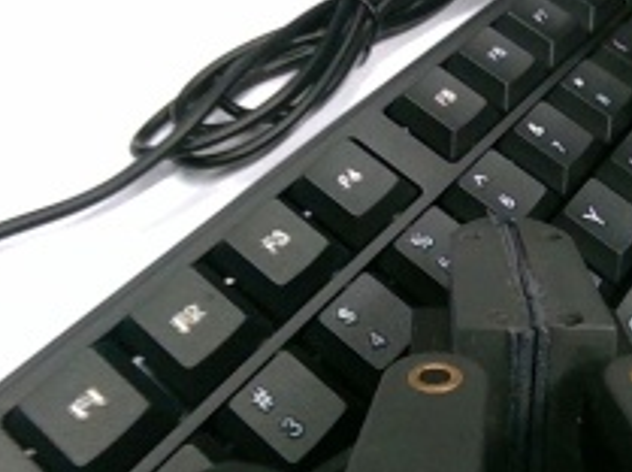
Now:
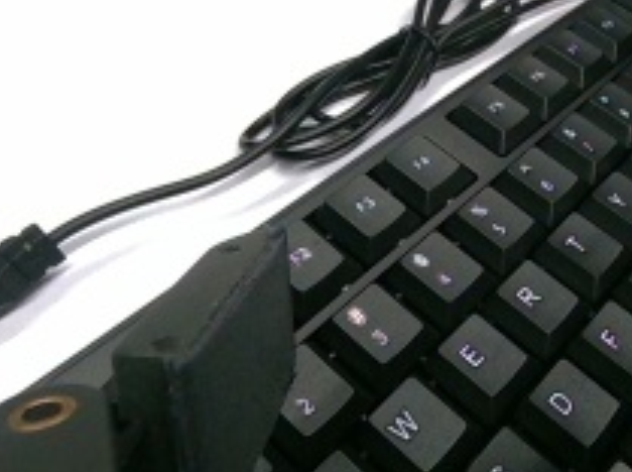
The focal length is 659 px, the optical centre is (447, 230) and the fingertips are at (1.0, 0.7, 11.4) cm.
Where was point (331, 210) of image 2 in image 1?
[230, 249]
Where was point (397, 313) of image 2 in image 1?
[315, 390]
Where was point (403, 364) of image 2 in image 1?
[320, 461]
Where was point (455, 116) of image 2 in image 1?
[394, 111]
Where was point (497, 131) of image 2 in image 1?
[446, 130]
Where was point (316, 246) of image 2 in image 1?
[209, 302]
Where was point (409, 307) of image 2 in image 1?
[331, 378]
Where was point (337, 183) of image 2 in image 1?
[239, 211]
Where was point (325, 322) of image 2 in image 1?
[218, 408]
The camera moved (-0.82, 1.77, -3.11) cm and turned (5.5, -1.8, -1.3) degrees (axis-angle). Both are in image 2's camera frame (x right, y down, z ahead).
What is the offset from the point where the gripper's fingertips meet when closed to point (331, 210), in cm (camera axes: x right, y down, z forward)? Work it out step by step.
Match in image 1: (230, 249)
Lens distortion: small
Without the rotation = (230, 249) rotated by (-5.5, 1.8, 1.3) degrees = (250, 307)
Shift in y = 307 - 210 = 97 px
Pixels from centre = 307 - 230 = 77 px
Depth = (focal length * move down - pixels from centre * move ahead) / shift = (659 * 1.77 - 77 * (-3.11)) / 97 = (1166.43 - (-239.47)) / 97 = 1405.9 / 97 = 14.5 cm
Right of the camera = (x - centre x) * depth / focal length = (331 - 447) * 14.5 / 659 = -2.6 cm
Down from the camera = (y - centre y) * depth / focal length = (210 - 230) * 14.5 / 659 = -0.4 cm
From the fingertips = (right, down, depth) - fingertips = (-2.6, -0.4, 14.5) - (1.0, 0.7, 11.4) = (-3.6, -1.1, 3.1) cm
Between the fingers? no
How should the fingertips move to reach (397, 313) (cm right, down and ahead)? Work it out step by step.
Match in image 1: (315, 390)
Lens distortion: small
Without the rotation = (315, 390) rotated by (-5.5, 1.8, 1.3) degrees = (329, 455)
Shift in y = 455 - 313 = 142 px
Pixels from centre = 455 - 230 = 225 px
Depth = (focal length * move down - pixels from centre * move ahead) / shift = (659 * 1.77 - 225 * (-3.11)) / 142 = (1166.43 - (-699.75)) / 142 = 1866.18 / 142 = 13.1 cm
Right of the camera = (x - centre x) * depth / focal length = (397 - 447) * 13.1 / 659 = -1.0 cm
Down from the camera = (y - centre y) * depth / focal length = (313 - 230) * 13.1 / 659 = 1.6 cm
From the fingertips = (right, down, depth) - fingertips = (-1.0, 1.6, 13.1) - (1.0, 0.7, 11.4) = (-2.0, 0.9, 1.7) cm
Between the fingers? maybe
